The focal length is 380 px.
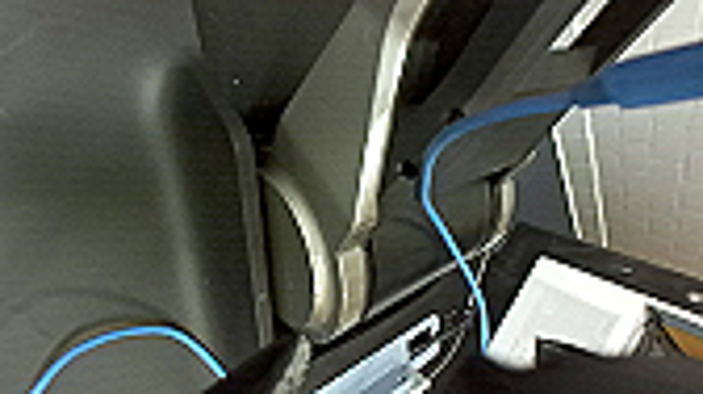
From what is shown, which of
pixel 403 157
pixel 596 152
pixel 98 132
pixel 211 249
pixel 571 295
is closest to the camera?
pixel 403 157

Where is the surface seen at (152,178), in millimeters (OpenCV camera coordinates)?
(-109, -16, 210)

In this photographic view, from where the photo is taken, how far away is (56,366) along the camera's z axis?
179 millimetres

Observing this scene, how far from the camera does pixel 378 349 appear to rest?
0.362 metres

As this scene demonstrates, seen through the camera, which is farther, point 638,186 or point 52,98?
point 638,186

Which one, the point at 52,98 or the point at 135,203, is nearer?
the point at 52,98

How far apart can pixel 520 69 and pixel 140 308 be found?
0.229m

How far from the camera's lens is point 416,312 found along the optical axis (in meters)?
0.391

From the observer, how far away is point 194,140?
208mm

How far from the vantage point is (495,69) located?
134mm

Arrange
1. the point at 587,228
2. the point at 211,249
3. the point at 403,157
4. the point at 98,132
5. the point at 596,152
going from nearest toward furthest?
the point at 403,157 → the point at 98,132 → the point at 211,249 → the point at 596,152 → the point at 587,228

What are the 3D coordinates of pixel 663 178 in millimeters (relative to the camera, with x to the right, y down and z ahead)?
(997, -91, 1172)

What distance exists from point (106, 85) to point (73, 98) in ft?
0.054

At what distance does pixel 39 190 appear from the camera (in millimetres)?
181

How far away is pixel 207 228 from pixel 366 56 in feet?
0.446

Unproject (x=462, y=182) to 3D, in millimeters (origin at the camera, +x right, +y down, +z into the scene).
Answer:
(64, -14, 207)

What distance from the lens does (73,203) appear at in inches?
7.48

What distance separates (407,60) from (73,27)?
16.1 centimetres

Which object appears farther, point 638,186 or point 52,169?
point 638,186

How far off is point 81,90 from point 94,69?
12mm

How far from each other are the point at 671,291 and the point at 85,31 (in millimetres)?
984

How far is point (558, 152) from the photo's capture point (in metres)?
1.364

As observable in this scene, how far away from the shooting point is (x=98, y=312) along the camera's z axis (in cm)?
20.5
